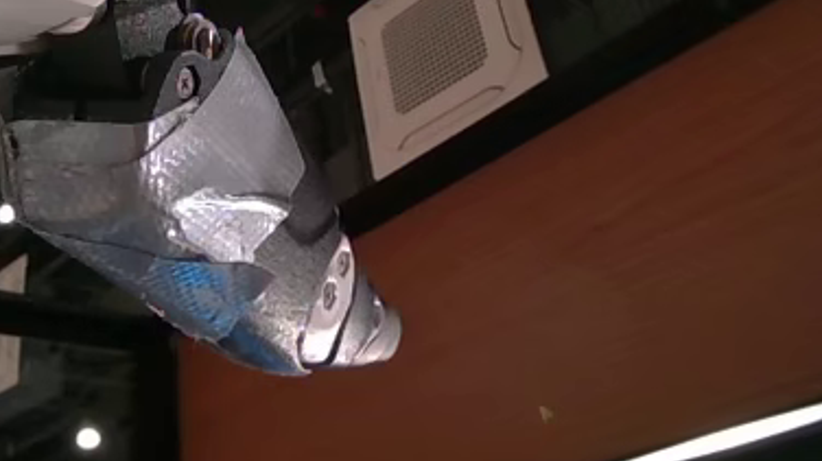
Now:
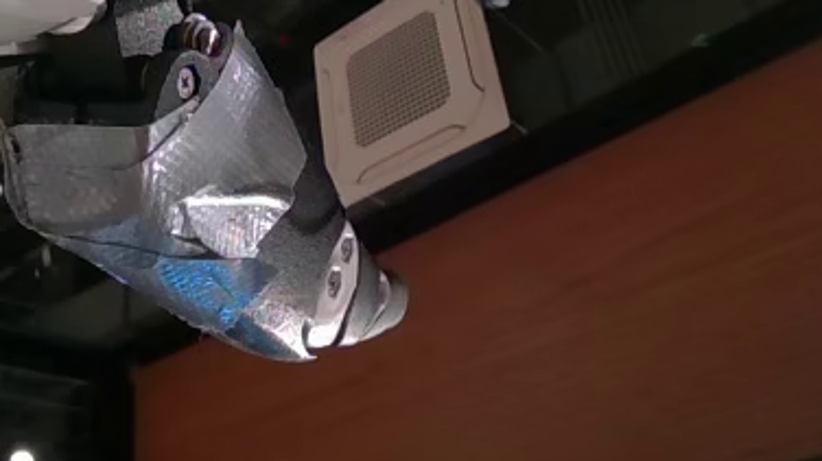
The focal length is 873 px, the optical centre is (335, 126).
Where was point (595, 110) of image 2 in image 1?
[610, 55]
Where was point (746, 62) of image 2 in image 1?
out of view
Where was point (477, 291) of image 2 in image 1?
[501, 244]
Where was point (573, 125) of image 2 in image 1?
[589, 72]
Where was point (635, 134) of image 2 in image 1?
[651, 77]
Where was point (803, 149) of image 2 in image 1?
[821, 81]
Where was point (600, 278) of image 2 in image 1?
[621, 223]
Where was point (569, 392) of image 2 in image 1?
[595, 338]
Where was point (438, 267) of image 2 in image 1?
[462, 222]
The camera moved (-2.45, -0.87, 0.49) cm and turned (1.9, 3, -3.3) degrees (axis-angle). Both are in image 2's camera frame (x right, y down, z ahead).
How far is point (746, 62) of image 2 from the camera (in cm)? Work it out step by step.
In image 1: out of view, so can't triangulate
Depth ≈ 62.2 cm
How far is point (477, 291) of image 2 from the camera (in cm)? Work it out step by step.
In image 1: (501, 244)
Lens distortion: small
Corrected for the turn = (501, 244) rotated by (-1.9, -3, 3.3) degrees = (447, 281)
Shift in x = 447 − 477 = -30 px
Pixels from centre = 447 − 335 = 112 px
Depth = (focal length × move right − pixels from centre × move ahead) / shift = (873 × (-2.45) − 112 × 0.49) / (-30) = (-2138.85 − 54.88) / (-30) = -2193.73 / (-30) = 73.1 cm
